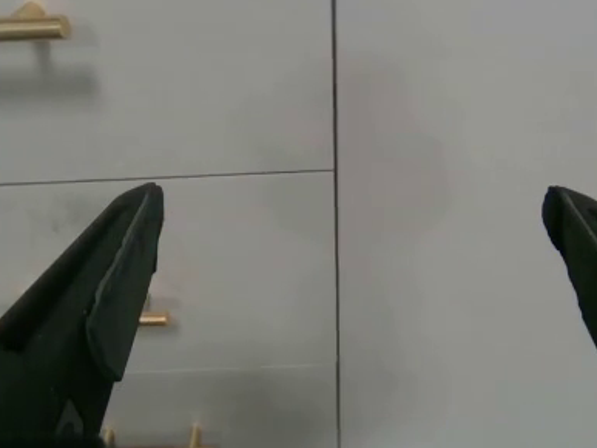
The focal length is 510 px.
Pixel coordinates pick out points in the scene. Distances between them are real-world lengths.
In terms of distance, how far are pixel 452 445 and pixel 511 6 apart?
55.6 cm

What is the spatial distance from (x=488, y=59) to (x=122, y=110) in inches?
8.24

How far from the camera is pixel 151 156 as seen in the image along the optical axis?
1.020 ft

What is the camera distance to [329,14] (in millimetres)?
256

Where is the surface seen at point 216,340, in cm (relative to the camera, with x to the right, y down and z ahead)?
(-7.1, 10.3, 44.8)

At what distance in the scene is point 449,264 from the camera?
1.290ft

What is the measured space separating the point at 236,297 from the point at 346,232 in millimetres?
109

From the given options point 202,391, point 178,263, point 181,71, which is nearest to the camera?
point 181,71

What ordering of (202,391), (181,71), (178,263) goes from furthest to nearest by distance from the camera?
(202,391)
(178,263)
(181,71)

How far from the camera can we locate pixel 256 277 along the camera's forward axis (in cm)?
39.2

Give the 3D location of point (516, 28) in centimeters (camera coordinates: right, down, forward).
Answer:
(11.8, -10.6, 26.3)

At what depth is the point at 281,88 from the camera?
11.18 inches

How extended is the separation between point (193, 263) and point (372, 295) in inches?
5.80

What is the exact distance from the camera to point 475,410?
1.869 ft

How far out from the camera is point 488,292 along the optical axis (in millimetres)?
420

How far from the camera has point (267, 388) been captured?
50.7 cm

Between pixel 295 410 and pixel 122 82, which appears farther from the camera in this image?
pixel 295 410

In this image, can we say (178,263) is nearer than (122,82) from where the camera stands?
No

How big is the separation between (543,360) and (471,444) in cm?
19.5

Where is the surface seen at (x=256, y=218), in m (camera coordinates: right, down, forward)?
(-0.028, -0.004, 0.350)

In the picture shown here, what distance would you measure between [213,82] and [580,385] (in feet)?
1.703

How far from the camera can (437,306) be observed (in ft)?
1.411

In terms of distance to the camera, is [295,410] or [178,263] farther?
[295,410]
